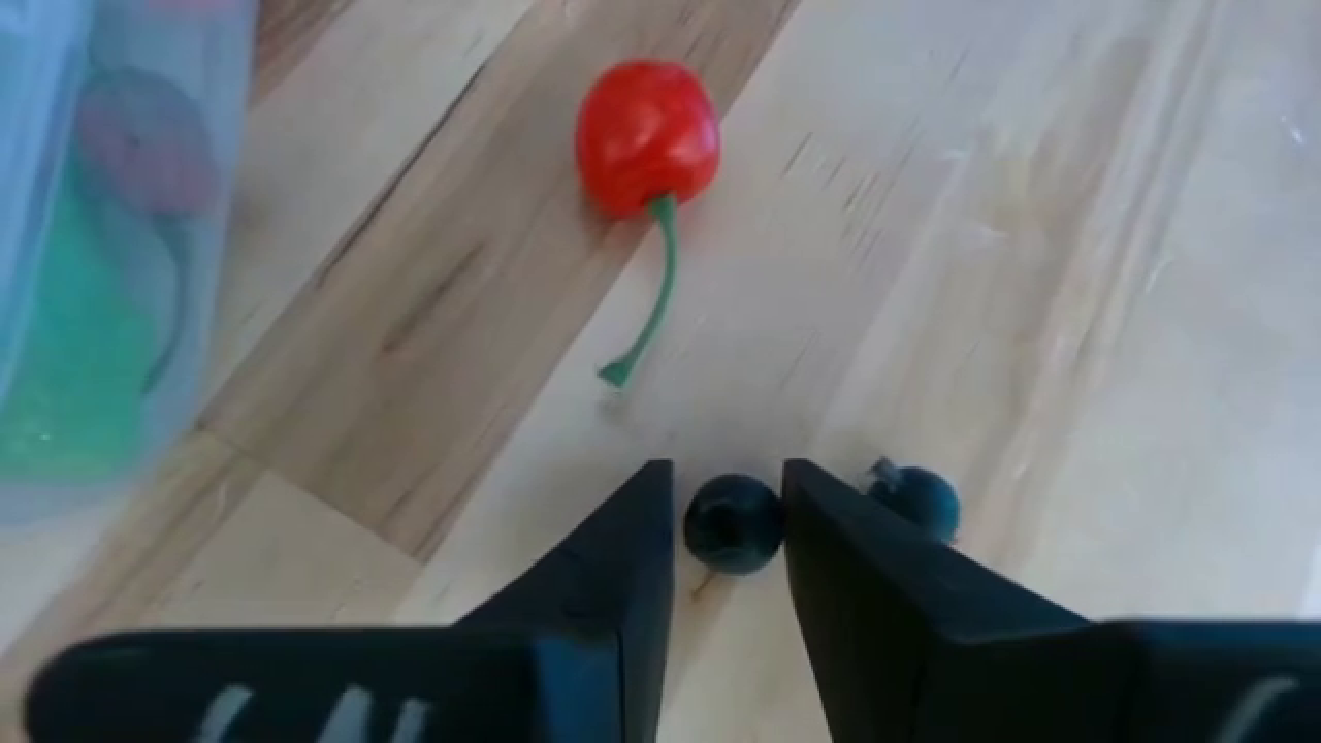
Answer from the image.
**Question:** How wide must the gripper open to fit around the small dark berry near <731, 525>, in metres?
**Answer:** 0.015 metres

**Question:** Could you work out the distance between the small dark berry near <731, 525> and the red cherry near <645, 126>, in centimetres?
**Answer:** 6.3 centimetres

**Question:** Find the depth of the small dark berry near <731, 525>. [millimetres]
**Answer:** 101 millimetres

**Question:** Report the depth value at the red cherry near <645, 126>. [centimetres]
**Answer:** 10.4 centimetres

